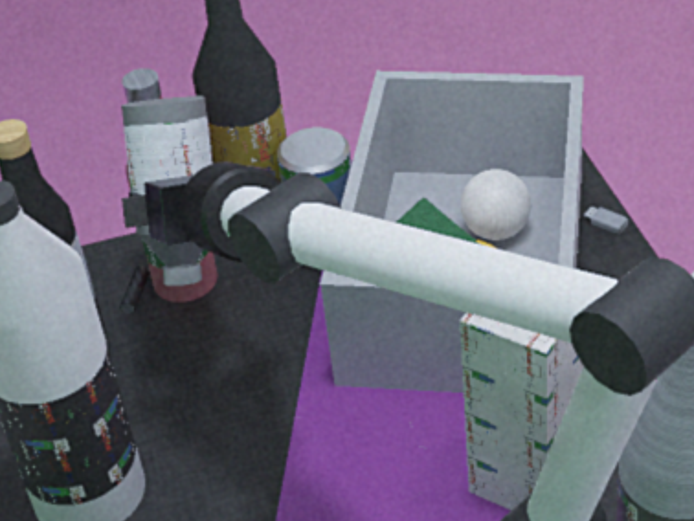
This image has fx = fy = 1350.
- What depth would a depth sensor at the camera report for the spot at (x=516, y=116), in cm? Digits only.
= 130.0
- What depth would a depth sensor at the camera report for the ball at (x=496, y=204), in cm? Digits only.
= 123.7
- What depth would a depth sensor at the camera report for the bottle at (x=48, y=367), in cm? Digits only.
= 95.9
- What depth would a depth sensor at the camera report for the spot at (x=127, y=107), in cm? Digits only.
= 105.7
- What depth would a depth sensor at the camera report for the spot at (x=105, y=492), in cm? Digits only.
= 105.9
- What depth would a depth sensor at the camera report for the spot at (x=257, y=92), in cm? Digits only.
= 119.2
